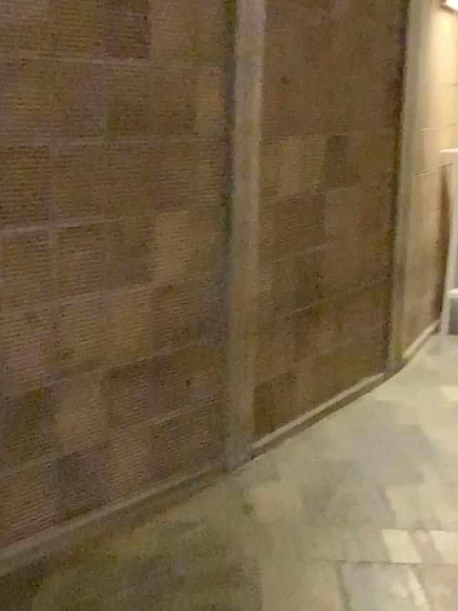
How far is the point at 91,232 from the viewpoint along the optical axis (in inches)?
147

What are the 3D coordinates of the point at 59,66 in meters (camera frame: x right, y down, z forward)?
(-0.52, -0.73, 3.51)

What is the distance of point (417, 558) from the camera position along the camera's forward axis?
3700 mm

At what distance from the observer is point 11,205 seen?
11.1 ft

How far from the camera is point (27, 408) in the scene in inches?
140

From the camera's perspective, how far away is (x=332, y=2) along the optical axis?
16.1ft

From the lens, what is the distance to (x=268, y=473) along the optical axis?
4.49m

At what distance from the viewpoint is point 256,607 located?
3.31m

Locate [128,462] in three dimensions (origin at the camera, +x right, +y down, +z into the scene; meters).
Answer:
(-0.36, 0.56, 4.03)

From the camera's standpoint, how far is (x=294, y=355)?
5.00 m

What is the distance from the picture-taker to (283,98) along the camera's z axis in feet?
15.5

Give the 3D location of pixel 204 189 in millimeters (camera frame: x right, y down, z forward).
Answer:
(-95, -430, 4255)
